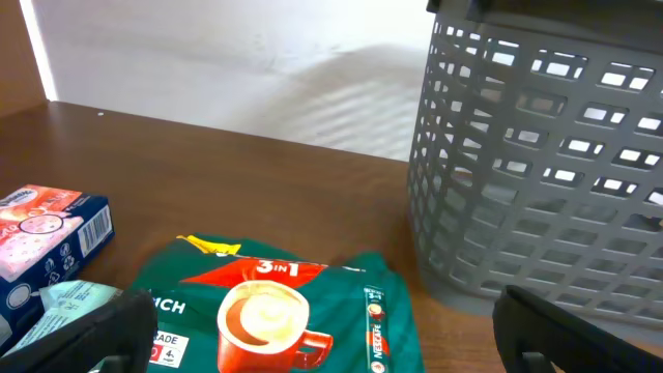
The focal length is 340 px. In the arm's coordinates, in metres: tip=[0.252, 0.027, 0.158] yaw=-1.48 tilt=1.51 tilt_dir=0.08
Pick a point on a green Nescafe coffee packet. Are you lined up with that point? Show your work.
Green Nescafe coffee packet: at (280, 310)
Going straight down, the gripper lands: below the picture
Gap right in the picture ≈ -0.016 m
Gap up in the picture ≈ 0.087 m
Picture right, in the arm's axes = (cos(yaw), sin(yaw)) = (cos(-1.48), sin(-1.48)) = (0.091, -0.996)
Picture up, in the arm's axes = (-sin(yaw), cos(yaw)) = (0.996, 0.091)
Move = gap right · picture right + gap up · picture up = -0.016 · (0.091, -0.996) + 0.087 · (0.996, 0.091) = (0.085, 0.024) m
New position = tip + move = (0.252, 0.027) + (0.085, 0.024) = (0.337, 0.051) m
Length of the move = √(0.085² + 0.024²) = 0.088 m
Lined up (within 0.02 m)? 0.088 ≥ 0.02, so no
